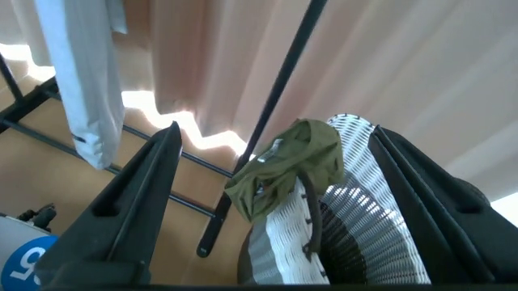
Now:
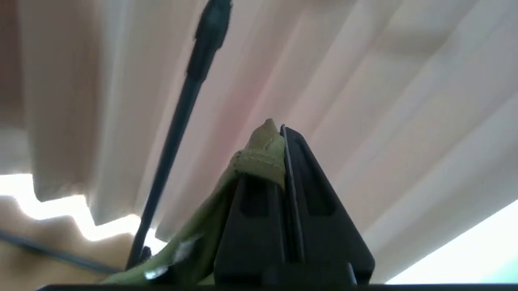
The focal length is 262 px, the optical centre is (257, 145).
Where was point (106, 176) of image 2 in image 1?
[213, 91]
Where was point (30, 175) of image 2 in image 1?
[152, 91]
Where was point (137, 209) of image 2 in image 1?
[235, 124]
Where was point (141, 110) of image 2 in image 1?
[249, 23]
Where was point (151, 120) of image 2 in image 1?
[258, 33]
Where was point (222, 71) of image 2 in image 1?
out of view
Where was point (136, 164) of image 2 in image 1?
[239, 79]
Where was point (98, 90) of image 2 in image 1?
[213, 5]
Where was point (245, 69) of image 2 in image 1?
out of view
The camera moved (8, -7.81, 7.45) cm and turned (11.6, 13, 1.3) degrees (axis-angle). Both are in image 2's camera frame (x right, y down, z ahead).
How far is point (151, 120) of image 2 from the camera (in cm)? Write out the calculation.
Same point in image 1: (258, 33)
Lens distortion: small
Corrected for the turn = (258, 33) rotated by (-11.6, -13, -1.3) degrees = (197, 90)
Parallax in x = 197 - 151 = 46 px
Pixels from centre = 197 - 257 = -60 px
Depth = (focal length * move right - pixels from centre * move ahead) / parallax = (262 * 8 - (-60) * 7.45) / 46 = (2096 - (-447)) / 46 = 2543 / 46 = 55.3 cm
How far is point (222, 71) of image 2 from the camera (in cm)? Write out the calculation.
Same point in image 1: out of view, so can't triangulate
Depth by eye ~ 48.2 cm
